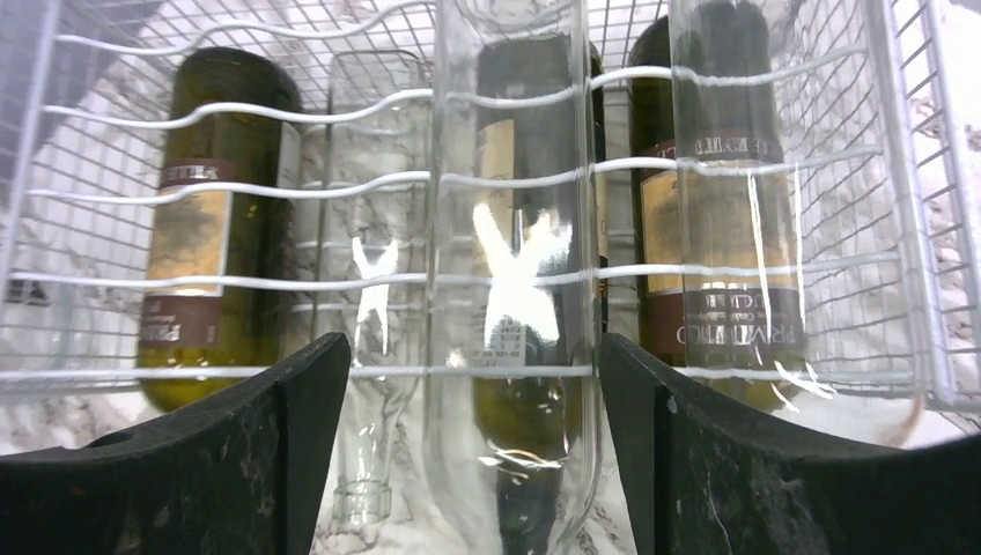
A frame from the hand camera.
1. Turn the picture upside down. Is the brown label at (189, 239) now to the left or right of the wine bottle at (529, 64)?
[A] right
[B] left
[A]
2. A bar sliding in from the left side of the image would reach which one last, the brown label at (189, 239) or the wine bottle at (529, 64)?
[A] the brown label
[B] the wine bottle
[B]
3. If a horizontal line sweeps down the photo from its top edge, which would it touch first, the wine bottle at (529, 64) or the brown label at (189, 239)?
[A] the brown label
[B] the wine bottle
[B]
